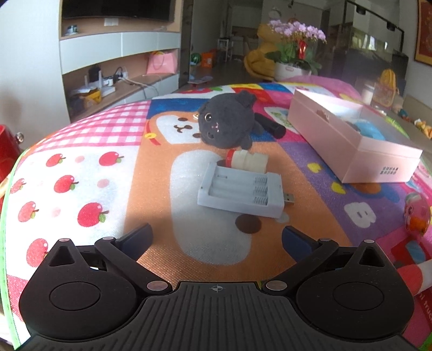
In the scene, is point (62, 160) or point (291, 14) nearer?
point (62, 160)

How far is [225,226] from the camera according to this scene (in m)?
0.166

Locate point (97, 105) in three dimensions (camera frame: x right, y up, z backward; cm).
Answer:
(-80.5, 48.7, -112.8)

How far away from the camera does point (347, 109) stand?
1.167ft

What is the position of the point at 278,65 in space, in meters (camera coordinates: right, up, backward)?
(0.413, 0.750, -1.160)

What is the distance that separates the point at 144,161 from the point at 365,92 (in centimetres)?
109.4

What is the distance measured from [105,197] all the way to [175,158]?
0.316 ft

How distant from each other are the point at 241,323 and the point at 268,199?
0.134m

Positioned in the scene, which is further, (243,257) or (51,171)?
(51,171)

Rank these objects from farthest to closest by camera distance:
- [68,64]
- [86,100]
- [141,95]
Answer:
[141,95]
[86,100]
[68,64]

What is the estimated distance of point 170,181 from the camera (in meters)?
0.204

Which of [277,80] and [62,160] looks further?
[277,80]

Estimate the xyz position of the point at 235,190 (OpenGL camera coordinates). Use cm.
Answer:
(1.7, -1.2, -18.8)

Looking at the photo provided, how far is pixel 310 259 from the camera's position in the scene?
0.075 meters

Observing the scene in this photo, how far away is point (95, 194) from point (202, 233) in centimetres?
11.7

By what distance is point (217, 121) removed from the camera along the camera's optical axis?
222mm

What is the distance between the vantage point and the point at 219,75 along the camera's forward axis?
10.222 feet

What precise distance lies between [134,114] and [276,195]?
11.23 inches

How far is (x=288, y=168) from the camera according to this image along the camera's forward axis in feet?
0.789

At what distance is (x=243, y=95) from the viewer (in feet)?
0.758

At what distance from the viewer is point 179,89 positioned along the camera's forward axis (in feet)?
7.500

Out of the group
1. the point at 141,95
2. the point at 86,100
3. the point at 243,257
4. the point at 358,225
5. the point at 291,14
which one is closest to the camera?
the point at 243,257
